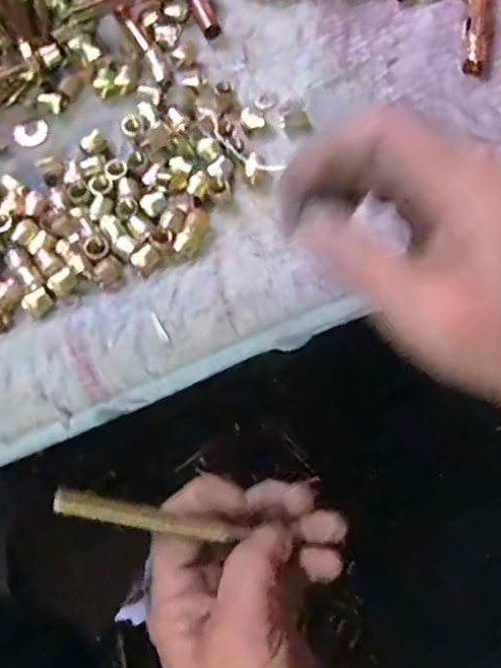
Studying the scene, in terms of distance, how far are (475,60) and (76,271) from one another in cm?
24.0

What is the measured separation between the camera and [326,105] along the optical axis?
12.46 inches

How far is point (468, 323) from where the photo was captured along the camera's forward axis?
0.180 metres

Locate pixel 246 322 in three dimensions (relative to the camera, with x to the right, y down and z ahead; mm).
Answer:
(-2, -6, 271)

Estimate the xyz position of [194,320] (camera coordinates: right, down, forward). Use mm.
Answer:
(-27, -7, 270)

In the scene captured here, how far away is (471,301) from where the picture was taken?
17.8 centimetres

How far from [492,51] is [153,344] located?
0.245 m

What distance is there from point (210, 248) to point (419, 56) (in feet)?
0.533

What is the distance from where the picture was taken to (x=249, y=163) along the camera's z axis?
29.4 cm

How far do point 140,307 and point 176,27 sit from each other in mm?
181

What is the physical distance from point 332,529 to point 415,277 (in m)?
0.138

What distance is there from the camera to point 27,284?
27.7cm

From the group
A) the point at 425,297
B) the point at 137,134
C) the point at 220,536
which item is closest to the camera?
the point at 425,297

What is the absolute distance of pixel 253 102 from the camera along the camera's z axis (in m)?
0.318

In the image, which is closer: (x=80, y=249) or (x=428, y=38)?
(x=80, y=249)

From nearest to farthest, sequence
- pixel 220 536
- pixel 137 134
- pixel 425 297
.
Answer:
pixel 425 297, pixel 220 536, pixel 137 134

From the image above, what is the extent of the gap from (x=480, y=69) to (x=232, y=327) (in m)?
0.197

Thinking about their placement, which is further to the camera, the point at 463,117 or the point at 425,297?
the point at 463,117

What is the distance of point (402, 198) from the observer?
17.6 cm

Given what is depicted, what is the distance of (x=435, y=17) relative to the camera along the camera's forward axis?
1.055 feet

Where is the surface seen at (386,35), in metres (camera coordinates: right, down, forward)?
(0.078, -0.174, 0.323)

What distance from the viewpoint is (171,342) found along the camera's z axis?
0.269 metres
